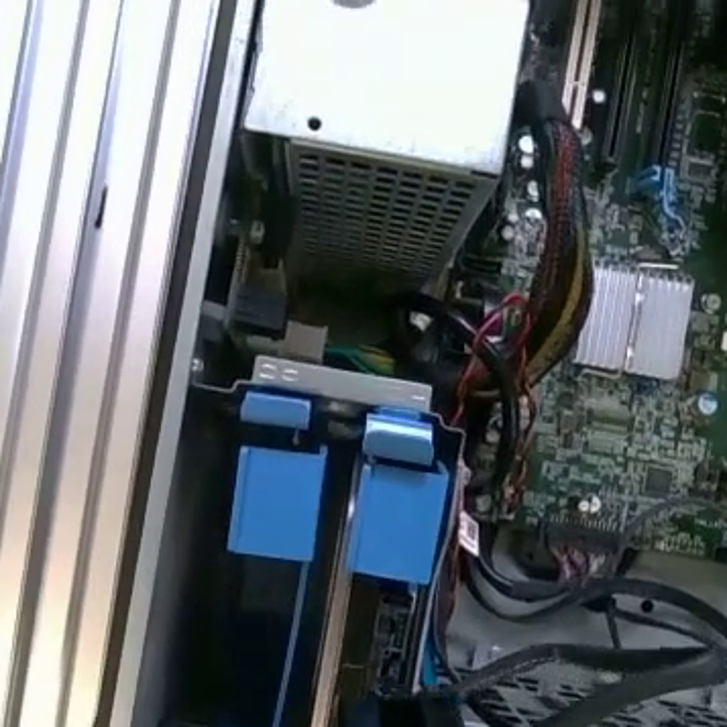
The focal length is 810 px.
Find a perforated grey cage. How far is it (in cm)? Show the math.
Pixel: (381, 90)
Edges: (244, 121), (509, 137)
Span in pixels = √((509 - 244)² + (137 - 121)²) = 265 px
Actual span ≈ 6.2 cm
Depth = focal length · actual span / span in pixels = 810 · 6.2 / 265 = 19.0 cm
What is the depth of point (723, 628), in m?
0.345
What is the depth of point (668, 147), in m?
0.337
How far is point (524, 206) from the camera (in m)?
0.333
